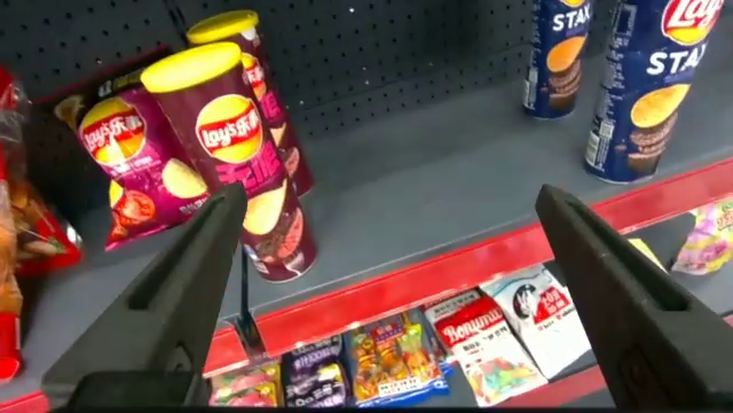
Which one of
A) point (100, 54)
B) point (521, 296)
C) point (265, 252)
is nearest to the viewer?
point (265, 252)

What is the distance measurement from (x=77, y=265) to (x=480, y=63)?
0.632m

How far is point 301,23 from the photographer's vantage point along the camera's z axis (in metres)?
0.497

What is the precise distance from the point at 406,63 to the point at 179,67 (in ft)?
1.250

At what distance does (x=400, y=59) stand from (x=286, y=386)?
614 millimetres

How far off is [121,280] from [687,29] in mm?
589

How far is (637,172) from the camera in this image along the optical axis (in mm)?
360

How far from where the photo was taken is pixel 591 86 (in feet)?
1.727

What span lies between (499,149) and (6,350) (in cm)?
55.9

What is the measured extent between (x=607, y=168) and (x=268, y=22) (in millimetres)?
442

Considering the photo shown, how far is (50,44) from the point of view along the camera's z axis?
0.451 metres

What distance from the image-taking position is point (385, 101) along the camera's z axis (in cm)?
57.9

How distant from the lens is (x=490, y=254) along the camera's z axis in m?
0.347

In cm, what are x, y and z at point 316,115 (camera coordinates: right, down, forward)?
(-8.0, -15.0, 56.6)

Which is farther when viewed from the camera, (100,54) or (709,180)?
(100,54)

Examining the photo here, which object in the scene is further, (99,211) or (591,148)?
(99,211)

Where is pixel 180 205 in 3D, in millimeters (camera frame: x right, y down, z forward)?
(-231, -10, 452)

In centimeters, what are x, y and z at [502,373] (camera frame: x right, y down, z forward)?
(23.1, 27.6, 64.6)

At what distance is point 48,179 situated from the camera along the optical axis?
52.6 centimetres

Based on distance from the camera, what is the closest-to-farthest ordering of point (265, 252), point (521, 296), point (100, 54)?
point (265, 252) → point (100, 54) → point (521, 296)

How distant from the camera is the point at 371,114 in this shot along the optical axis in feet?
1.913

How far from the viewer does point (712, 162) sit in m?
0.361

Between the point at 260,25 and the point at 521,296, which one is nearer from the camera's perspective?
the point at 260,25
